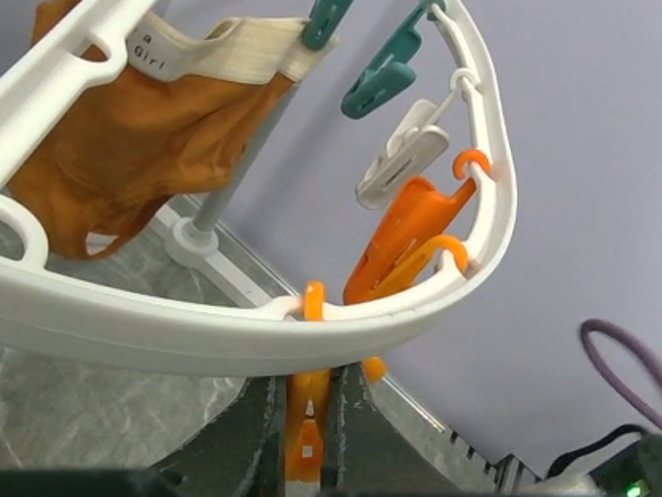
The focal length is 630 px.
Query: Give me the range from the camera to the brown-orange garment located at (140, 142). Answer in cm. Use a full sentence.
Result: From where the picture was taken, the brown-orange garment located at (140, 142) is about 37 centimetres away.
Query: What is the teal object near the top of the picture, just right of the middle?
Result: A plastic clothes peg
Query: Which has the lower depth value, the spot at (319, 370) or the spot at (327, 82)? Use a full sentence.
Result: Of the spot at (319, 370) and the spot at (327, 82), the shallower in depth is the spot at (319, 370).
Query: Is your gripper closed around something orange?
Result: Yes, it is.
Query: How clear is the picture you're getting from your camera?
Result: It's evenly lit and fairly clear, though a little soft and blurred in the bottom right corner.
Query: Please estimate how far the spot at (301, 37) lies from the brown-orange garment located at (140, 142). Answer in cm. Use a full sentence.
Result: The spot at (301, 37) and the brown-orange garment located at (140, 142) are 11 centimetres apart.
